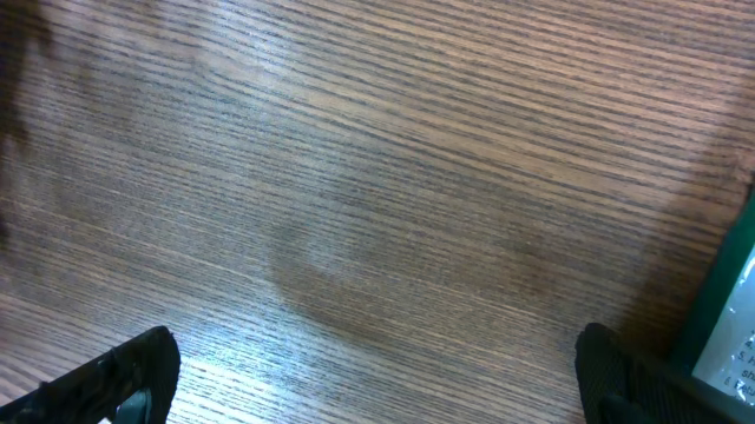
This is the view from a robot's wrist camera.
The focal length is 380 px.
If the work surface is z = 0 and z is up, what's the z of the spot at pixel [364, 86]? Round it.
Approx. 0 centimetres
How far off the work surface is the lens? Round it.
Approx. 12 centimetres
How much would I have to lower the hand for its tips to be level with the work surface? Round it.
Approx. 3 centimetres
